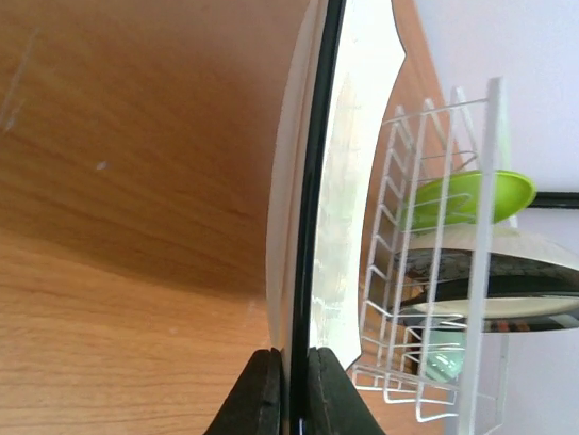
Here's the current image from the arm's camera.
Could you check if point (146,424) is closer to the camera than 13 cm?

nope

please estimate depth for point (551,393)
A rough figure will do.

The range from the camera to point (551,393) is 83 cm.

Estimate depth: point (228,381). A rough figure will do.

Point (228,381) lies at roughly 24 cm from the camera.

